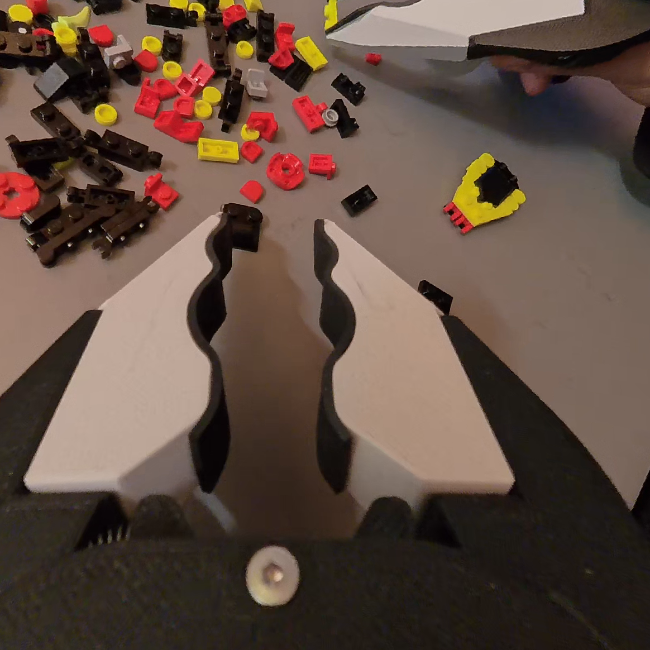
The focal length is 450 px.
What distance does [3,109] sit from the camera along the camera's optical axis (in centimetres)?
13.9

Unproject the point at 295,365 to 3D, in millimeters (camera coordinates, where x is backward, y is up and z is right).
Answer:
(-169, -13, -12)

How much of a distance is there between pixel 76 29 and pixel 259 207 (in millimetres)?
96

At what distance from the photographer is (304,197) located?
0.614 ft

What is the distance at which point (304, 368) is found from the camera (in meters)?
0.171

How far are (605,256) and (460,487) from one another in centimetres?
24.9

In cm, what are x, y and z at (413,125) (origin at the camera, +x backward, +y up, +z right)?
(-22.6, 10.5, 4.4)

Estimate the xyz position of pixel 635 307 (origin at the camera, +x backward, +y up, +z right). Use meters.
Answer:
(-0.267, 0.013, 0.168)

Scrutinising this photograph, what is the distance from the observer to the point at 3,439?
6.7 cm

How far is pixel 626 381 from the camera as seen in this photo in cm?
24.8

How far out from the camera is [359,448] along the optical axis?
7.3cm

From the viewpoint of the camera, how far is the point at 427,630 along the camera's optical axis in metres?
0.052

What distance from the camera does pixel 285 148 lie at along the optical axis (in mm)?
188

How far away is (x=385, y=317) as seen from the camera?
0.097 meters
